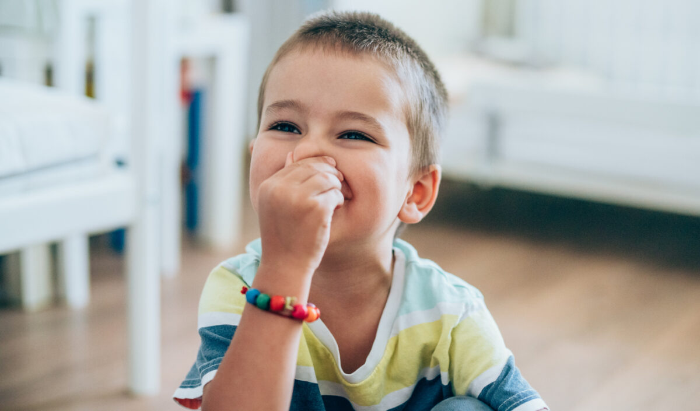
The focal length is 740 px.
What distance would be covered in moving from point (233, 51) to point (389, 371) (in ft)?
4.18

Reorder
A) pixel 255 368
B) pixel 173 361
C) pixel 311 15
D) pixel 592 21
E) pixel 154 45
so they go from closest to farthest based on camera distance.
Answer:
pixel 255 368 < pixel 311 15 < pixel 154 45 < pixel 173 361 < pixel 592 21

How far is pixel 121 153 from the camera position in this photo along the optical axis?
5.36ft

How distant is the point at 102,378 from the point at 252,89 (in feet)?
6.03

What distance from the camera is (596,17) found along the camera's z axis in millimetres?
2713

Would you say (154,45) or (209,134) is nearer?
(154,45)

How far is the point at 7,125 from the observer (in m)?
0.87

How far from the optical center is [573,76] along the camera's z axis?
2479mm

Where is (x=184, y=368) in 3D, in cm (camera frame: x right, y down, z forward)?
(-29, 28, 127)

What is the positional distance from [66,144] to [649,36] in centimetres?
226

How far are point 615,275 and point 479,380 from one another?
127 centimetres

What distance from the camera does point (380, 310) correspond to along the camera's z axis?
0.70 metres

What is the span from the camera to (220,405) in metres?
0.56

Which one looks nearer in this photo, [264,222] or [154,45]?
[264,222]

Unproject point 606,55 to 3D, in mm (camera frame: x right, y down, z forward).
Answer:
(938, -548, 2707)

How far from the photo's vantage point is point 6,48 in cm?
134

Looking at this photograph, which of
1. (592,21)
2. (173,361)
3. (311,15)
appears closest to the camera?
(311,15)

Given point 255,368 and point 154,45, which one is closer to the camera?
point 255,368

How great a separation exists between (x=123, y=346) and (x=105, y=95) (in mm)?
550

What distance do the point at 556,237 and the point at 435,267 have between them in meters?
1.41

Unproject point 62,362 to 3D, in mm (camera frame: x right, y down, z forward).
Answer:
(-495, 271, 1274)

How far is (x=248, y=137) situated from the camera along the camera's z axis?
2.91 metres

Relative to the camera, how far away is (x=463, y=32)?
9.77 feet
